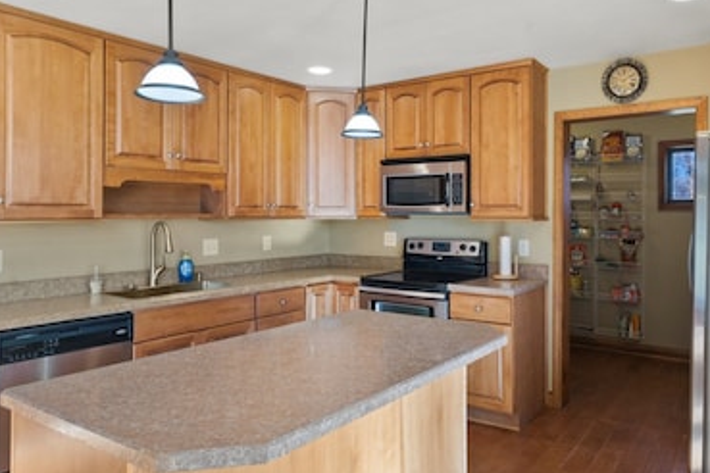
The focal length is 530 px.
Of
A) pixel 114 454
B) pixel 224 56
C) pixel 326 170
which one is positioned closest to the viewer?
pixel 114 454

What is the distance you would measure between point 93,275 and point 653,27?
350 cm

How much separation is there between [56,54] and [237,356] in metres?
2.03

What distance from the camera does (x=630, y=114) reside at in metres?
3.21

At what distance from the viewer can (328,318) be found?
2.40 meters

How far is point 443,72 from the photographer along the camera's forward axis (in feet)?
12.1

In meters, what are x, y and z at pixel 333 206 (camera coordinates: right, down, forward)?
(-0.14, -0.25, 4.29)

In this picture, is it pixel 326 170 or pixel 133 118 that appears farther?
pixel 326 170

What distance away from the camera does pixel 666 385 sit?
405 cm

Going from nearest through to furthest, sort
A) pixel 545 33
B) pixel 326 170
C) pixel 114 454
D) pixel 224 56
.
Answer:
pixel 114 454, pixel 545 33, pixel 224 56, pixel 326 170

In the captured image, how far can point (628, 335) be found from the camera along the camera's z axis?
16.4 ft

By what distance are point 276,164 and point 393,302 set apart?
1.35 meters

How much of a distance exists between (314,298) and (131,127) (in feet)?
5.44

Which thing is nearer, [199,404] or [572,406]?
[199,404]

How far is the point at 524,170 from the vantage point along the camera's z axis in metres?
3.38

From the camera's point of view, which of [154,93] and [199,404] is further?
[154,93]

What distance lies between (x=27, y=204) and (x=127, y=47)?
3.35ft

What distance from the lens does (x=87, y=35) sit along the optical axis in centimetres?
298

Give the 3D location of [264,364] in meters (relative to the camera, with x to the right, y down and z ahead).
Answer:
(-0.27, 0.40, 1.74)

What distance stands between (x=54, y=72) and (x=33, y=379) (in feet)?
4.96

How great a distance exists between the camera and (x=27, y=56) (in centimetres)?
278

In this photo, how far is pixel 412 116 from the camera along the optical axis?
3908 millimetres

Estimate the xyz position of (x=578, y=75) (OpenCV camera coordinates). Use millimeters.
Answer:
(1519, -1090, 3411)
